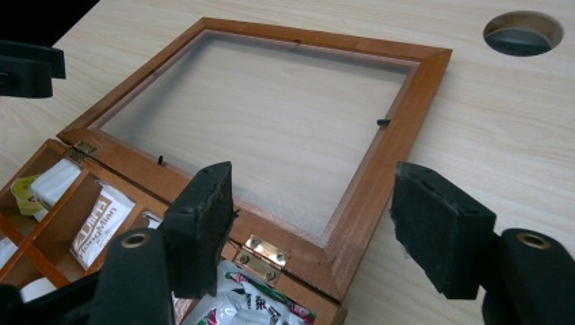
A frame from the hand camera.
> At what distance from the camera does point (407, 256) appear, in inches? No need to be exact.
7in
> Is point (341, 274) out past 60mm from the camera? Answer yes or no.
yes
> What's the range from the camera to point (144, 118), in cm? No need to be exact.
29cm
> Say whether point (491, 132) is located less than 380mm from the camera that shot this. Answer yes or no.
yes
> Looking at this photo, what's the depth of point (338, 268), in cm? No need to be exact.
14cm
